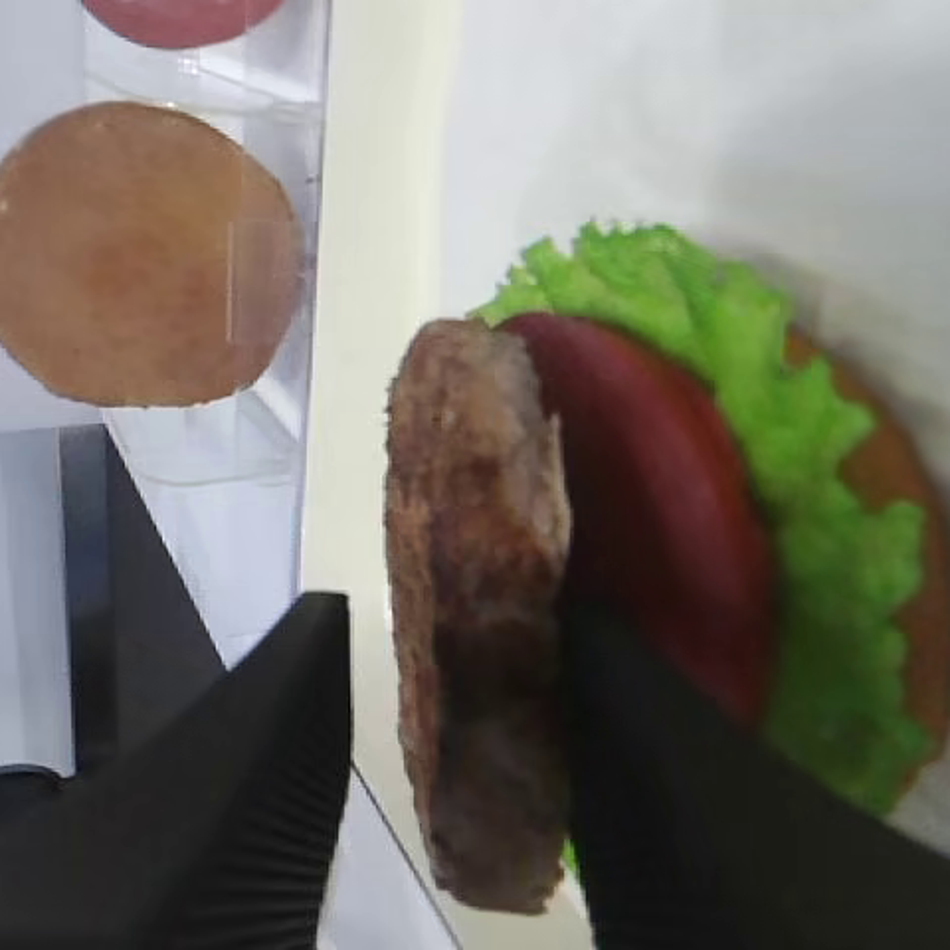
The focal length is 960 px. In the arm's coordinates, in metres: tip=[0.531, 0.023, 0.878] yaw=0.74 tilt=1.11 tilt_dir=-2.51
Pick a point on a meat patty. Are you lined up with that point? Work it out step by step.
Meat patty: pixel (475, 673)
Spot straight below the gripper: (648, 601)
Error right in the image ≈ 0.008 m (measured parallel to the ground, though from here the point appears left of the landing spot)
Error up in the image ≈ 0.000 m
Image right, in the arm's axes = (cos(yaw), sin(yaw)) = (cos(0.74), sin(0.74)) = (0.738, 0.674)
Image up, in the arm's axes = (-sin(yaw), cos(yaw)) = (-0.674, 0.738)
Move = error right × image right + error up × image up = 0.008 × (0.738, 0.674) + 0.000 × (-0.674, 0.738) = (0.006, 0.005) m
Goal = tip + move = (0.531, 0.023) + (0.006, 0.005) = (0.537, 0.028) m
Distance to move = √(0.006² + 0.005²) = 0.008 m
Lined up (within 0.02 m)? 0.008 < 0.02, so yes
